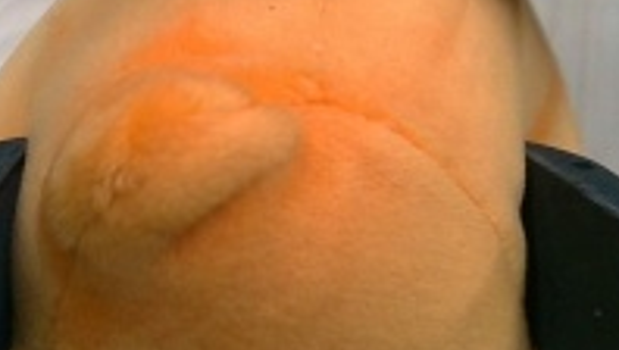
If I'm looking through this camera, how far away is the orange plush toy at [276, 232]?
About 64 mm
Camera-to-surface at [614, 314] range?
About 77 mm
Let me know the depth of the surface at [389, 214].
About 68 mm
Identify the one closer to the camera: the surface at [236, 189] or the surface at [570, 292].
The surface at [236, 189]
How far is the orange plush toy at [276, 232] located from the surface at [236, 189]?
About 6 mm
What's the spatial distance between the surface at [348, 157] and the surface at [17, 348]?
About 45 mm
